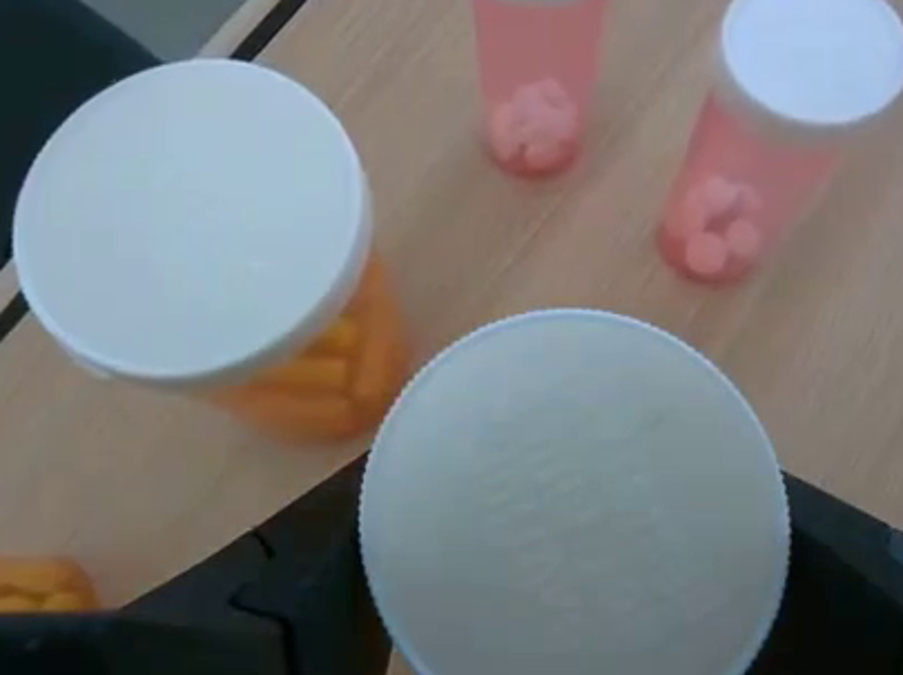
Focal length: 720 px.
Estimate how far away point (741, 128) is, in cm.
10.3
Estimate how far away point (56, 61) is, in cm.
122.6
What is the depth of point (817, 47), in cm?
10.0
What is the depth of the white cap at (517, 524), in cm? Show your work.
Real span ≈ 4.2 cm
Opposite edges: (360, 524), (788, 524)
Apparent span = 788 − 360 = 428 px
Distance from the camera = focal length × real span / apparent span = 720 × 4.2 / 428 = 7.1 cm
